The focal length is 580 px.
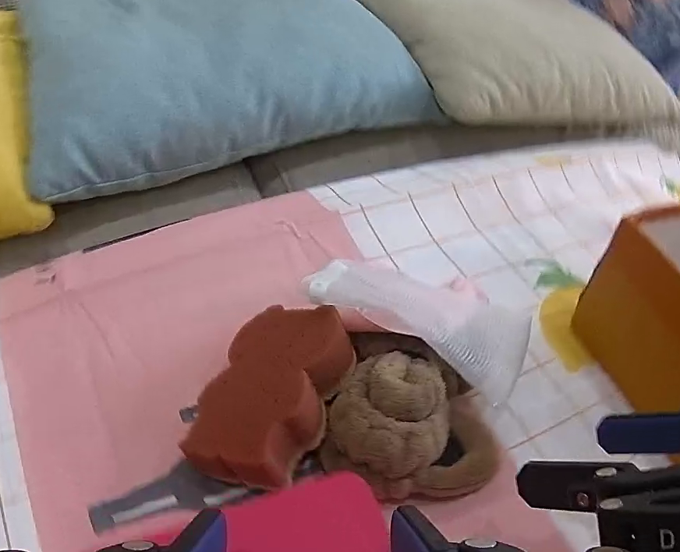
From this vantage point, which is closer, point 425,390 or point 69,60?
point 425,390

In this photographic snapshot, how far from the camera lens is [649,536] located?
0.444 feet

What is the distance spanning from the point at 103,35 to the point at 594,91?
0.56m

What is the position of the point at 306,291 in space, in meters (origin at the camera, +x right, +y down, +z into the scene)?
(-0.020, 0.010, 0.352)

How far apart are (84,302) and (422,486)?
28.0 cm

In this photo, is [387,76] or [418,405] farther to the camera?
[387,76]

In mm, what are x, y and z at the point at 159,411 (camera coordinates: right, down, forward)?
(-116, 85, 358)

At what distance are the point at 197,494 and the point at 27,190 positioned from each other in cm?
30.4

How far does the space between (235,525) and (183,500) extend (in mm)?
141

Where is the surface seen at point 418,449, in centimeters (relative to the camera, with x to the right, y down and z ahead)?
(4.2, 9.1, 30.1)

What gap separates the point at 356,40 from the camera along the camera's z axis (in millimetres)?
595

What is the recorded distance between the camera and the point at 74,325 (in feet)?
1.31

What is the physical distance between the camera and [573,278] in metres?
0.49

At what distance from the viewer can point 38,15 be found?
574mm

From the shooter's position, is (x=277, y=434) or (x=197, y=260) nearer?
(x=277, y=434)

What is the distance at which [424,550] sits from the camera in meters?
0.11

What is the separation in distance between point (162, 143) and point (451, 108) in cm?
29.7

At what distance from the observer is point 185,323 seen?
41.2 centimetres

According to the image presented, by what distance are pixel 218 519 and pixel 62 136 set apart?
1.429 ft

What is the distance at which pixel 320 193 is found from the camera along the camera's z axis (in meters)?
0.53

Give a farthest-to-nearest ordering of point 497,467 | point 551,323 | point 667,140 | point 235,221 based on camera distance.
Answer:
point 667,140 → point 235,221 → point 551,323 → point 497,467

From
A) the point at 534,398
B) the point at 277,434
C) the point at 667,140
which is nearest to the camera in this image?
the point at 277,434

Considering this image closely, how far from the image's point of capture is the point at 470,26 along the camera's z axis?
25.05 inches
